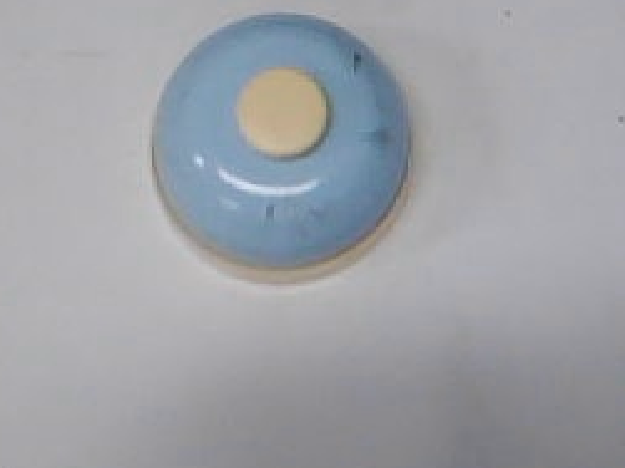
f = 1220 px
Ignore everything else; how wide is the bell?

Somewhere near 0.059m.

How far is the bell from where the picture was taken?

Its depth is about 0.265m.

